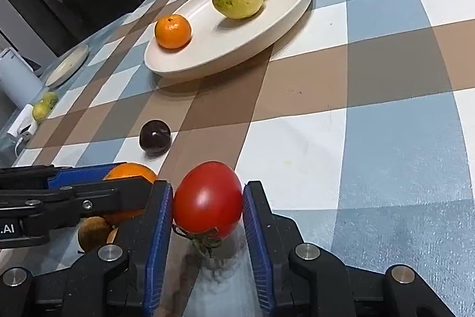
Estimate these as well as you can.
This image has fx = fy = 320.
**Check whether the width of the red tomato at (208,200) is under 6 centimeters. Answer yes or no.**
yes

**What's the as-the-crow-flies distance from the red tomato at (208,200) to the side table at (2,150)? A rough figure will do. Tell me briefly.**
108 centimeters

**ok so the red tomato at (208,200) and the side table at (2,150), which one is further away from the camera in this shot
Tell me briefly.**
The side table, I'd say.

